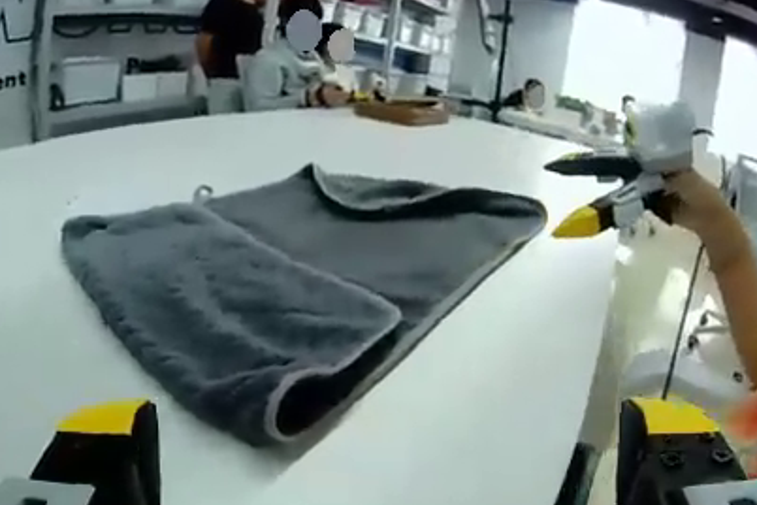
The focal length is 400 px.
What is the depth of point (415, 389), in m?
0.230
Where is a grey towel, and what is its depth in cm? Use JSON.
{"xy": [272, 298], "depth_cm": 27.9}
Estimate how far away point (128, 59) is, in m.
2.138
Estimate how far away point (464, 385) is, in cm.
23.8
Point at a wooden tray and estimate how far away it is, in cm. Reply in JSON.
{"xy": [422, 110], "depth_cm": 143.4}
